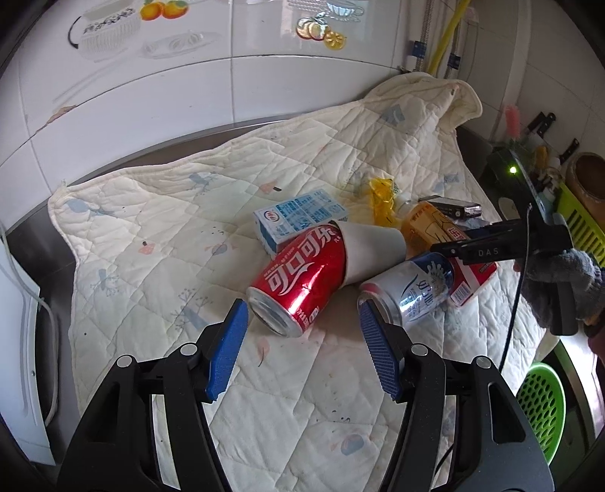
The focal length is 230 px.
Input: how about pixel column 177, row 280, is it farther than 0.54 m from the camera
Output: no
